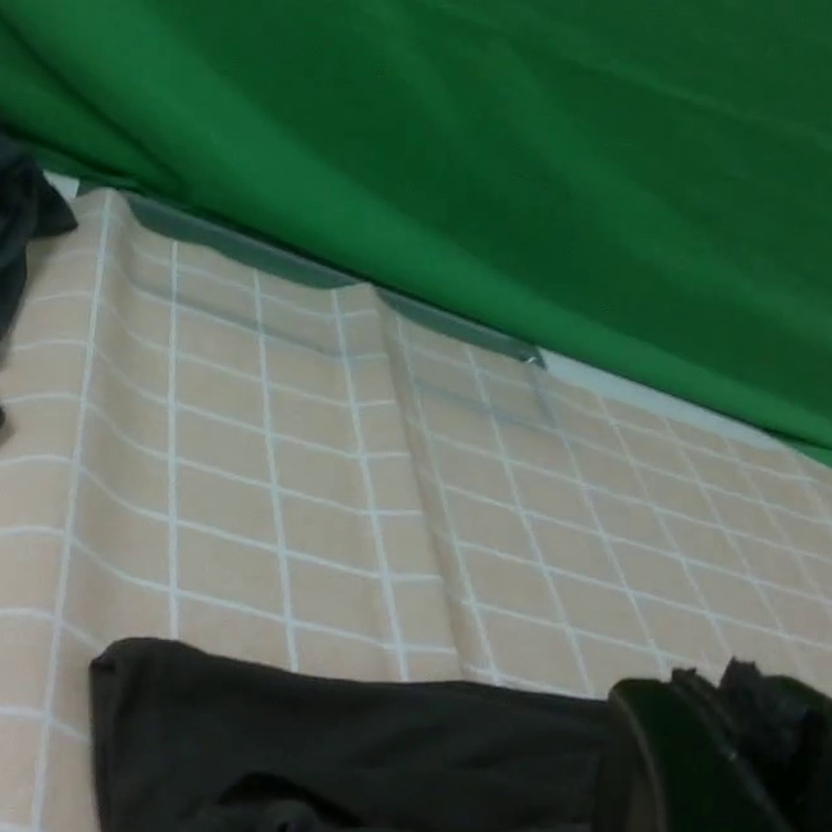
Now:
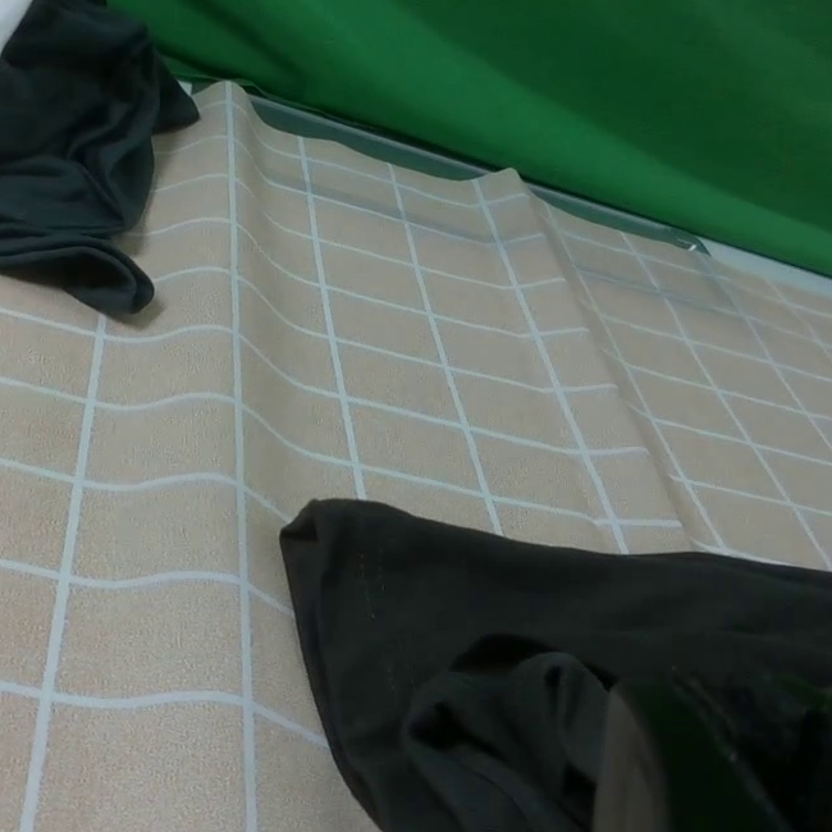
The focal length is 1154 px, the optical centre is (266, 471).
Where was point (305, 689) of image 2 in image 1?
[90, 813]
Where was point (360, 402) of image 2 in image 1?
[187, 525]
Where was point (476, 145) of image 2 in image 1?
[342, 254]
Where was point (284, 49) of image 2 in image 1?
[164, 163]
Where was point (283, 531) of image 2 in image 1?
[93, 663]
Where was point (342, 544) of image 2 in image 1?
[138, 682]
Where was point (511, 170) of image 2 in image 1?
[367, 284]
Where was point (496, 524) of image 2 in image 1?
[291, 649]
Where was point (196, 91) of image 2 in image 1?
[79, 197]
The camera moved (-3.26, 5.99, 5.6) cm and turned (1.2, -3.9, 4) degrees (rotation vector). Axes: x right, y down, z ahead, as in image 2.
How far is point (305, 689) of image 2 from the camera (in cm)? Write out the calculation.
In image 1: (90, 813)
Lens distortion: small
Corrected for the turn = (90, 813) rotated by (-1.2, 3.9, -4) degrees = (194, 846)
Shift in y = 846 − 689 = 157 px
Pixels from centre = 846 − 471 = 375 px
Depth = (focal length × move down − pixels from centre × move ahead) / shift = (1154 × 5.99 − 375 × 5.6) / 157 = (6912.46 − 2100) / 157 = 4812.46 / 157 = 30.7 cm
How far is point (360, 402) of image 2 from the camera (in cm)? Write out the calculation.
In image 1: (187, 525)
Lens distortion: small
Corrected for the turn = (187, 525) rotated by (-1.2, 3.9, -4) degrees = (270, 552)
Shift in y = 552 − 402 = 150 px
Pixels from centre = 552 − 471 = 81 px
Depth = (focal length × move down − pixels from centre × move ahead) / shift = (1154 × 5.99 − 81 × 5.6) / 150 = (6912.46 − 453.6) / 150 = 6458.86 / 150 = 43.1 cm
